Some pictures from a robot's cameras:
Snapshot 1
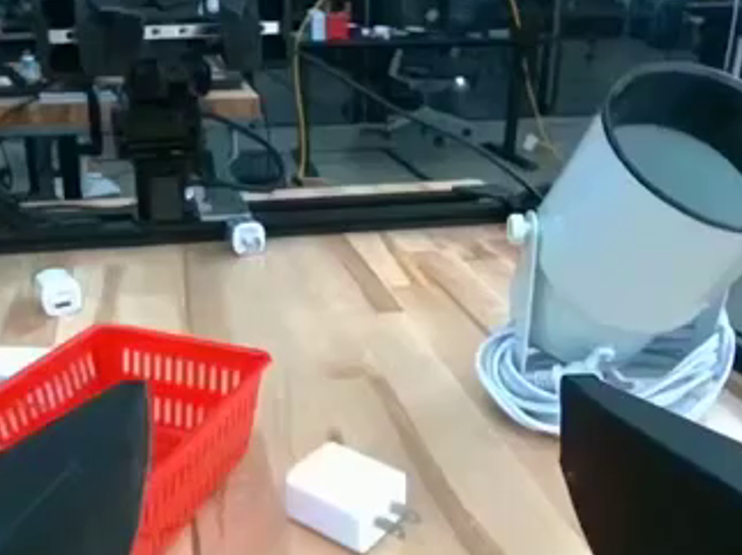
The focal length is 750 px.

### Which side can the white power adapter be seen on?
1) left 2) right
1)

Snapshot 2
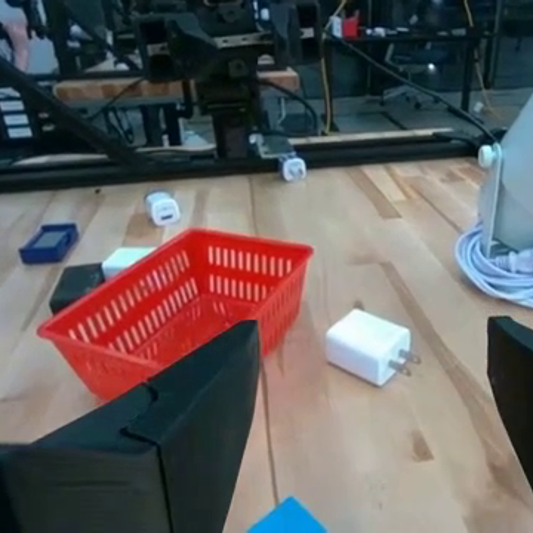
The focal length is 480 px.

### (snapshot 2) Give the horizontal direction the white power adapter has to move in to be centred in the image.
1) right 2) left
2)

